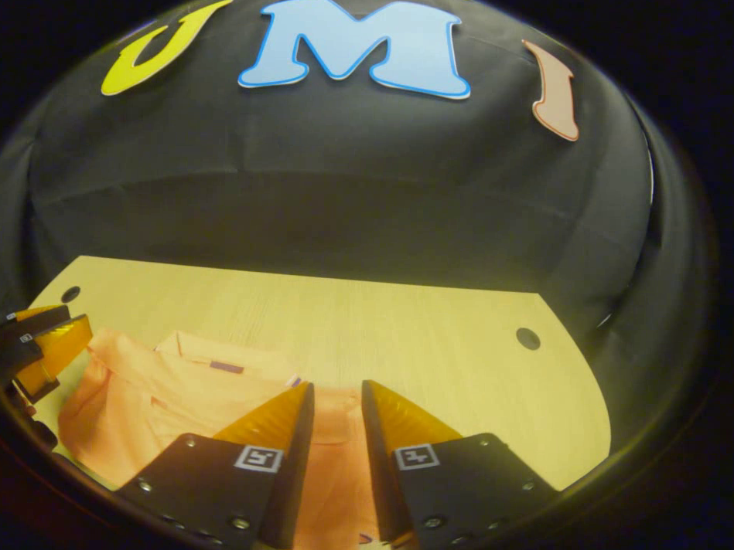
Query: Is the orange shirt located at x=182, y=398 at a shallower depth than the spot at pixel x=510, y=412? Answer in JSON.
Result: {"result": true}
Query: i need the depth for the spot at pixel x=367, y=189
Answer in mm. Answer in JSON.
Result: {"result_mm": 351}
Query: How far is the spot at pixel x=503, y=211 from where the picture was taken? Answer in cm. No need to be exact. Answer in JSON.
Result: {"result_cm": 38}
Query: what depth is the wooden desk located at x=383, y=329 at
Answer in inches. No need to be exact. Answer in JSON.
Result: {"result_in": 12}
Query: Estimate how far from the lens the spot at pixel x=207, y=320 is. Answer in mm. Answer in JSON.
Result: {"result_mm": 266}
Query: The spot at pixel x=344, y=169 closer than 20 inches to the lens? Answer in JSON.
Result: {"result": true}
